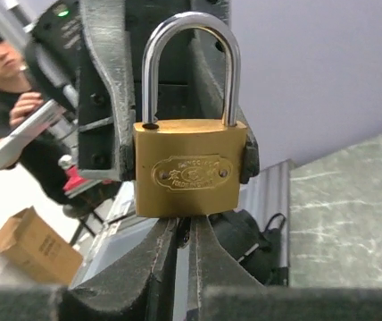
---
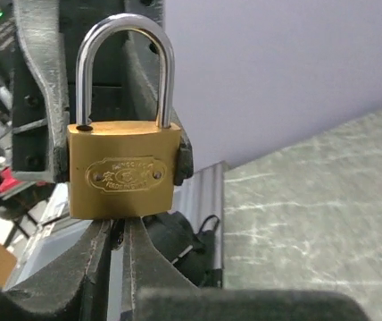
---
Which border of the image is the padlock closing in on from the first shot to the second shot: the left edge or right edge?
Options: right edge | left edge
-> left edge
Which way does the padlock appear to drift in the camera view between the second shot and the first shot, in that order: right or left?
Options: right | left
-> right
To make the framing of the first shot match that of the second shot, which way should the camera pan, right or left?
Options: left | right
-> right
